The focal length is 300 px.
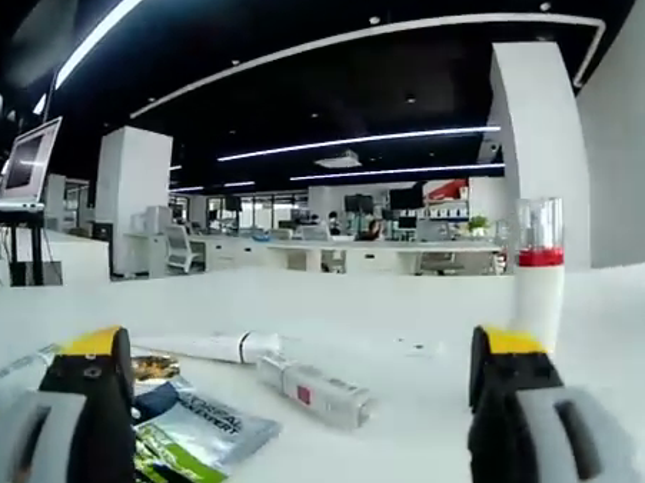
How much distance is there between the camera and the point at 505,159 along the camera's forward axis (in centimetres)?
239.4

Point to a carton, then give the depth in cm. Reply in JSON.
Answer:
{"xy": [316, 390], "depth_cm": 21.3}

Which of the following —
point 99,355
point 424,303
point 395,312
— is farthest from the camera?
point 424,303

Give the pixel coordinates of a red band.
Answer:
(539, 256)

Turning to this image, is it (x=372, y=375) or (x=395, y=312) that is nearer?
(x=372, y=375)

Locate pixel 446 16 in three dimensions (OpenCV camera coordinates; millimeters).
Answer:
(1072, -1775, 1789)

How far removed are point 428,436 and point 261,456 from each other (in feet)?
0.401

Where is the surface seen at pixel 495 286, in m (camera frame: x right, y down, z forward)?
(0.447, 0.129, 0.685)

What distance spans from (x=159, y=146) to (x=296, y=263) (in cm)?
325.7

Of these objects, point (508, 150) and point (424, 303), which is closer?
point (424, 303)

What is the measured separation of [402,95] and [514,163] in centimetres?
179.1

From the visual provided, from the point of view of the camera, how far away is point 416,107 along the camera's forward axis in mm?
3575

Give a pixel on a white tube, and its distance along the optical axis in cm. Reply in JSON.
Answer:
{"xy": [209, 347], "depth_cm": 30.4}

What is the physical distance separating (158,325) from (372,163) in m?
4.761

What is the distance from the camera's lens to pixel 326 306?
59.9 centimetres

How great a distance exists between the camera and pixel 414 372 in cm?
29.6

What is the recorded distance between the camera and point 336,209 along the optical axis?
4.533 meters

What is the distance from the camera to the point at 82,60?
198.8 cm

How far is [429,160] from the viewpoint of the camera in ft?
14.654

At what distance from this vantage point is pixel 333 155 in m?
4.492
